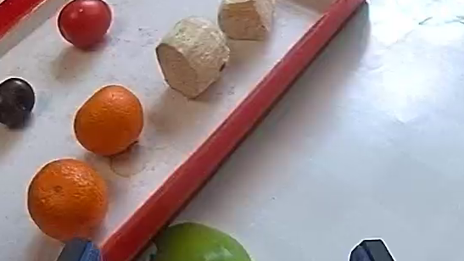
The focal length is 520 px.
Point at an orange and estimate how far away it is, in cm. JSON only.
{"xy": [107, 124], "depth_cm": 23.9}
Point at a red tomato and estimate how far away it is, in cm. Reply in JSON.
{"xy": [83, 22], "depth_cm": 30.7}
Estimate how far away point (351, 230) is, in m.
0.206
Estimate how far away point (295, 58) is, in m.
0.247
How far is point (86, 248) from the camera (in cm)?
11.3
